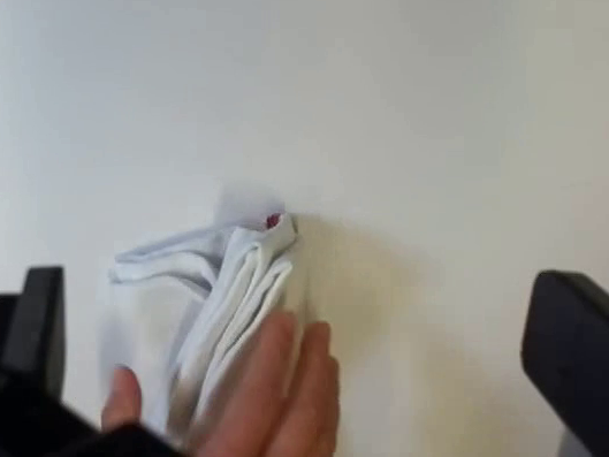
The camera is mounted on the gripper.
Seen from the camera, the point at (x=135, y=230) lies at a depth of 49.3 centimeters.
Measured from the camera, the point at (x=200, y=89) is 47.5 centimeters away.
Straight-line distance, the point at (x=556, y=431) to the point at (x=241, y=272): 24.5 centimeters.
Relative to the camera, the point at (x=93, y=103) sits at a depth of 46.5 centimeters.
Of the point at (x=556, y=431) and the point at (x=241, y=272), the one farther from the camera is the point at (x=556, y=431).
The point at (x=47, y=108) sits 46.1 centimeters from the camera.
